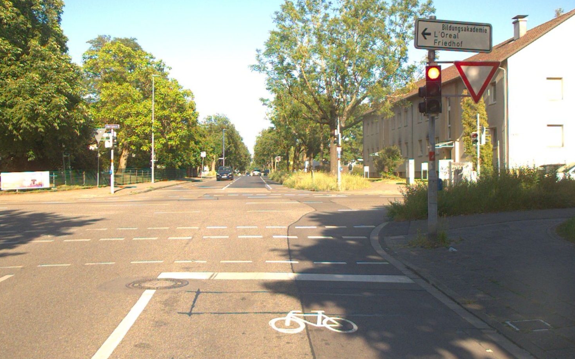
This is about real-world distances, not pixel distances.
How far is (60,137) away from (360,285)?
90.0 feet

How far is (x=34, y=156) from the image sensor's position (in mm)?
32792

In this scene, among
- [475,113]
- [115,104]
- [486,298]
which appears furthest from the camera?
[115,104]

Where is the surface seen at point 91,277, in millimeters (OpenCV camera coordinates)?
(-2663, 1265, 8552)

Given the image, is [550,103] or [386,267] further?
[550,103]

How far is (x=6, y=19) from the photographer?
31038mm

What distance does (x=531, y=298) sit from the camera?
7.04 metres

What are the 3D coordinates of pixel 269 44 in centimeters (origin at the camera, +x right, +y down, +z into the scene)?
(-115, -809, 3970)

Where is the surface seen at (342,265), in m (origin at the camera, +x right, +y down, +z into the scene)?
(0.83, 1.24, 9.62)

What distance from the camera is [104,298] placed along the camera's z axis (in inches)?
285

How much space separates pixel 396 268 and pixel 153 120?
4576 cm

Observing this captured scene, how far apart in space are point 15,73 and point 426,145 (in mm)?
33795

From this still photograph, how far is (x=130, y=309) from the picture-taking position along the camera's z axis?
671cm

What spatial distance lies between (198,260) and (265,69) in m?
31.5

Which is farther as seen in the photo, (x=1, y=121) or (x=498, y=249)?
(x=1, y=121)

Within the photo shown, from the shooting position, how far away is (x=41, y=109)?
29.6m

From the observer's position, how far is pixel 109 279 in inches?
329

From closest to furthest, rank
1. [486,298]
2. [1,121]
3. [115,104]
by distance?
[486,298] < [1,121] < [115,104]

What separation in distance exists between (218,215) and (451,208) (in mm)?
6536

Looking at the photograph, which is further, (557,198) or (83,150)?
(83,150)

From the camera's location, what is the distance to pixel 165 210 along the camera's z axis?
20.9 metres

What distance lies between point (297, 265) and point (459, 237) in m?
3.86

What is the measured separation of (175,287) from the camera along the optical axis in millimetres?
7726
